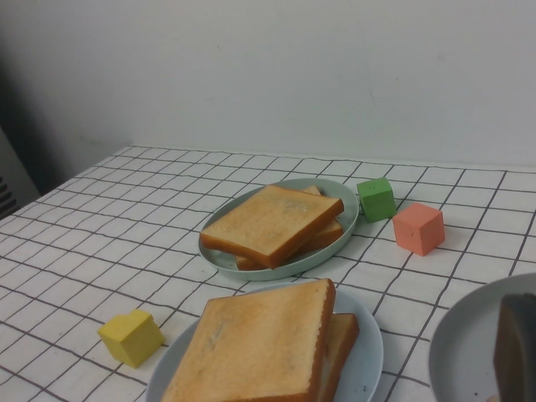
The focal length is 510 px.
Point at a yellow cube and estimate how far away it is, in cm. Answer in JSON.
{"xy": [129, 333], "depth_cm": 44.3}
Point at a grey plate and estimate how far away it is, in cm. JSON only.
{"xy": [461, 370], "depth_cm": 37.4}
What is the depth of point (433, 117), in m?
0.62
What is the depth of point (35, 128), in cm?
113.5
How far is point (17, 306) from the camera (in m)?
0.58
